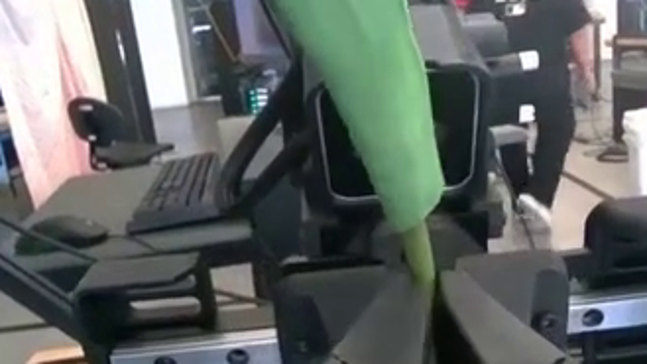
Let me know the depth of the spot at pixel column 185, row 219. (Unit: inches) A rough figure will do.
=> 37 in
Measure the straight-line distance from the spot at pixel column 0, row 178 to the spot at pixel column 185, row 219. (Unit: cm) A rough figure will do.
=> 406 cm
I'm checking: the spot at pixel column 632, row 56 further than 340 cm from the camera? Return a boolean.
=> True
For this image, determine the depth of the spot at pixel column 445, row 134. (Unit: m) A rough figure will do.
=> 0.18 m
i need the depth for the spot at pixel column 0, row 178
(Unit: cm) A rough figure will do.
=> 447 cm
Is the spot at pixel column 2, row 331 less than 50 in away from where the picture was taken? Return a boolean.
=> False
